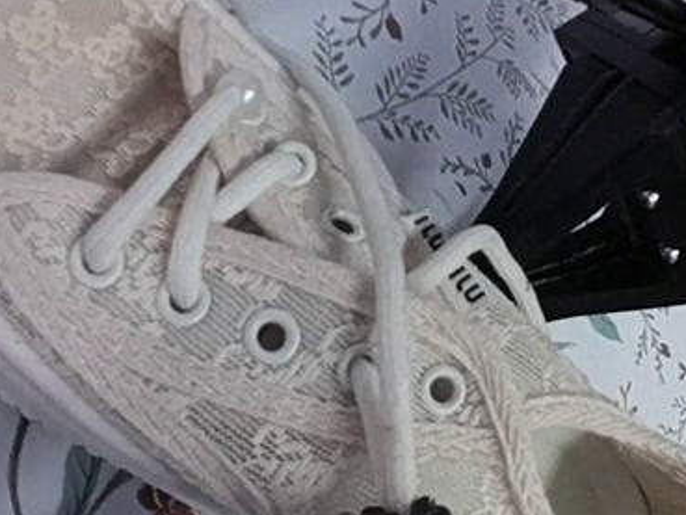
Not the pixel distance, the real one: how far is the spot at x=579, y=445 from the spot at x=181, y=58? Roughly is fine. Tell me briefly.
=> Roughly 11 cm.
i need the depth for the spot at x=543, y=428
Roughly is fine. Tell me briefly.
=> It's 11 cm away.
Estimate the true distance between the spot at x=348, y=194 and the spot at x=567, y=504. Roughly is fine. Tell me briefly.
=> About 7 cm.
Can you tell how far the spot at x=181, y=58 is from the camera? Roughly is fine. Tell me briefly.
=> About 11 cm.
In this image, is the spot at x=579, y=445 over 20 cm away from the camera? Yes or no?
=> No
